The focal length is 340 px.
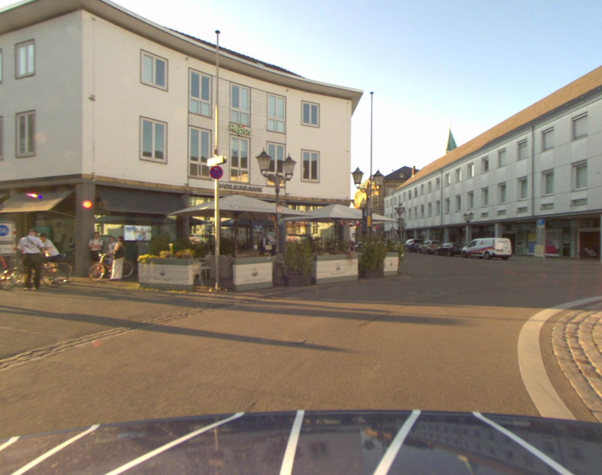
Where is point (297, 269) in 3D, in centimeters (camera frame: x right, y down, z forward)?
(-11, 102, 1101)

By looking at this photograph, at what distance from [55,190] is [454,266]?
69.2 feet

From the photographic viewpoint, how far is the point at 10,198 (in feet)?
50.8

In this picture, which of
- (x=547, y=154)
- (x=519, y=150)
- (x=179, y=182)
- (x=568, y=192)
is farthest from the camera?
(x=519, y=150)

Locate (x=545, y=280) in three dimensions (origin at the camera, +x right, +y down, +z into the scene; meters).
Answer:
(9.46, 1.68, 13.19)

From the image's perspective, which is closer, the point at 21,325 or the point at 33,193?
the point at 21,325

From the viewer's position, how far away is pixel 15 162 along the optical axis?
50.0 feet

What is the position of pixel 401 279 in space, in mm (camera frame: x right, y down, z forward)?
(3998, 1701, 13615)

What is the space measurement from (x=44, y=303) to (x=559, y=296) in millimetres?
13708

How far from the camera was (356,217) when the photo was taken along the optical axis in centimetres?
1563

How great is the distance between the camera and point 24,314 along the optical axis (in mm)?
7631

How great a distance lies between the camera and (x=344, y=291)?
1088 cm

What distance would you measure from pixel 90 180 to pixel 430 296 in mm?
13607

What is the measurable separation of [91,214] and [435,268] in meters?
17.4

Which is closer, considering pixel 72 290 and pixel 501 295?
pixel 501 295

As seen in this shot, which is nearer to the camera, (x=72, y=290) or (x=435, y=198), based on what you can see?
(x=72, y=290)

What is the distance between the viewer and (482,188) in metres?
38.6

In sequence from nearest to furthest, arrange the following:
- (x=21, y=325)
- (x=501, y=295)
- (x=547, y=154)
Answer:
(x=21, y=325) → (x=501, y=295) → (x=547, y=154)

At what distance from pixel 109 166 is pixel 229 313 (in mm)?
10582

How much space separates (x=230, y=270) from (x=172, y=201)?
8003mm

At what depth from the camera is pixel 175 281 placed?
10.4 meters

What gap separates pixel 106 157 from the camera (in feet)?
47.6

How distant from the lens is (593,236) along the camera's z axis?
2766 cm
